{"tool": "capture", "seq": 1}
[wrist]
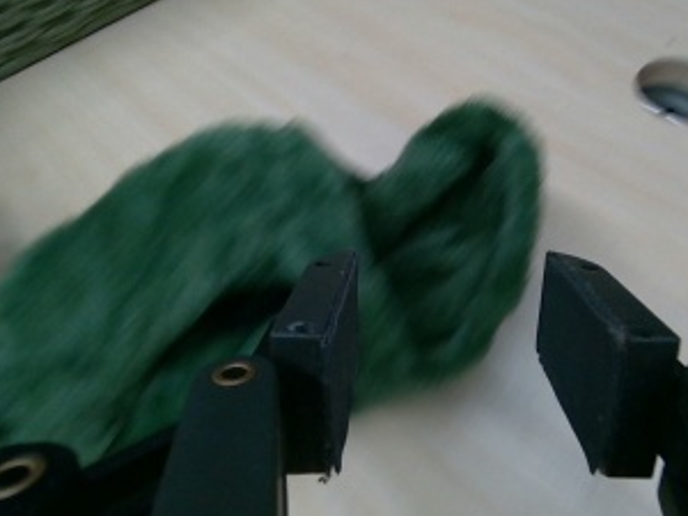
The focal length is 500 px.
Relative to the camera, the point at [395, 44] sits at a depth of 11.2 in.
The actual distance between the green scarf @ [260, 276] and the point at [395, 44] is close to 7.3 in.
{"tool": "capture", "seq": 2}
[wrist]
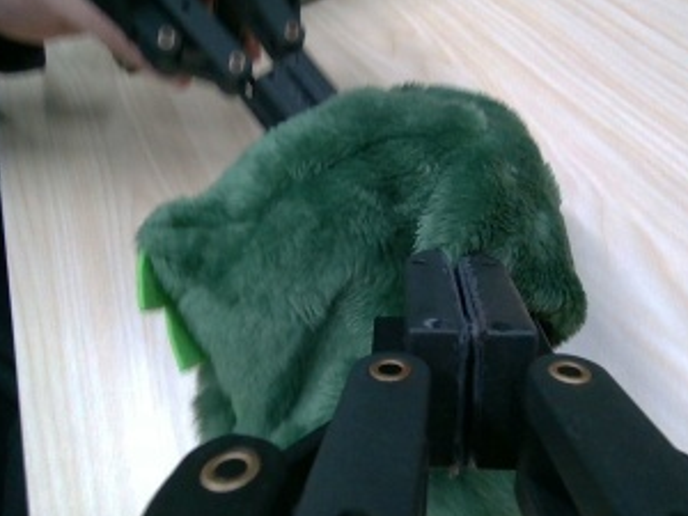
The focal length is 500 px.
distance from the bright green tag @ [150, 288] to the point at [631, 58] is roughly 10.5 in
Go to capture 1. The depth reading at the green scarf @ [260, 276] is 6.4 in.
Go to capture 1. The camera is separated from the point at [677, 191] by 8.3 in.
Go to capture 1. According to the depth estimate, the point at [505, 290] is 6.2 in from the camera.
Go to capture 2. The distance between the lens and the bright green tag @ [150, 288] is 5.8 in.
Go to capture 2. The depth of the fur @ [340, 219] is 5.5 in.
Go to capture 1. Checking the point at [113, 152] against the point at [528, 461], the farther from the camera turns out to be the point at [113, 152].
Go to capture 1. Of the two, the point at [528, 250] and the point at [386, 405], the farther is the point at [386, 405].
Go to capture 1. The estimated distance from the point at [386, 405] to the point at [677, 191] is 6.4 in.
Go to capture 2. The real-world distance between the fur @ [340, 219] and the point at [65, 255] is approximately 7.3 in.
